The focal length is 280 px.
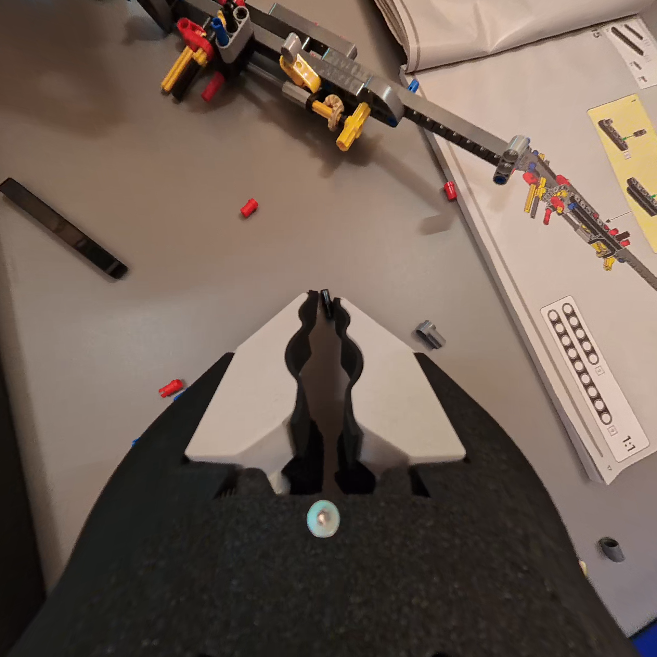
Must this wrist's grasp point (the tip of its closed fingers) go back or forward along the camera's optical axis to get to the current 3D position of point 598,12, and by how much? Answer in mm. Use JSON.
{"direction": "forward", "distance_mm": 30}

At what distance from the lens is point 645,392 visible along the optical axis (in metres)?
0.16

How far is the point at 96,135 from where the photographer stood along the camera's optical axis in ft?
0.49

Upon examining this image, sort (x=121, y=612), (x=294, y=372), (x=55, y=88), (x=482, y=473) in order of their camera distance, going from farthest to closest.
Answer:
(x=55, y=88) > (x=294, y=372) > (x=482, y=473) > (x=121, y=612)

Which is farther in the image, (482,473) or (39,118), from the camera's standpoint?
(39,118)

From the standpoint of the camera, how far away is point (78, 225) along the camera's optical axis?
0.14 meters

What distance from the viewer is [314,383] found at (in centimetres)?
14.8

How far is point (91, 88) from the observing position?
0.15 metres

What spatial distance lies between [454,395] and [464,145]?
138mm

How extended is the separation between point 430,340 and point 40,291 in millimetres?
205

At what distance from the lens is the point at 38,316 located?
0.14 meters

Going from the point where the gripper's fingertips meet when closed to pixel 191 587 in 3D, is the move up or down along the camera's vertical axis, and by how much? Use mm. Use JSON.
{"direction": "down", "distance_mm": 54}

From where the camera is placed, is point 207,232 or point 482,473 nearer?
point 482,473

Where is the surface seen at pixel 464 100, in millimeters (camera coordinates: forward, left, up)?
(175, -86, 145)

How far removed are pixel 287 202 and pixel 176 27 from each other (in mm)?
125

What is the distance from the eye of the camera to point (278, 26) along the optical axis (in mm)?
153

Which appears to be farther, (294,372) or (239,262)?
(239,262)

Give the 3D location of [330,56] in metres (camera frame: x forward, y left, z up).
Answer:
(0.148, -0.001, 0.146)

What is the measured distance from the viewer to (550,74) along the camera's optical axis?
0.604 feet

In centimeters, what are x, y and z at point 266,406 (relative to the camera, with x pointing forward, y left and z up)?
(7.6, 1.7, -2.2)

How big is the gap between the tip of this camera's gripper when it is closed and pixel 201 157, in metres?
0.11

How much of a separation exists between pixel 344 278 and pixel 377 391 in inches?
3.53

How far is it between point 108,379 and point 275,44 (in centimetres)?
19.7

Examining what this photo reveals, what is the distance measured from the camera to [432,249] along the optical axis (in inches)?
6.50

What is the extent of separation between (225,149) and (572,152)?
0.719 feet

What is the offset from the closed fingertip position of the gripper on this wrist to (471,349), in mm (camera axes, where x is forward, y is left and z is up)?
(8, -83, -27)

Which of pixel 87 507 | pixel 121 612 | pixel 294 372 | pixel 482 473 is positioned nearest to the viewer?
pixel 121 612
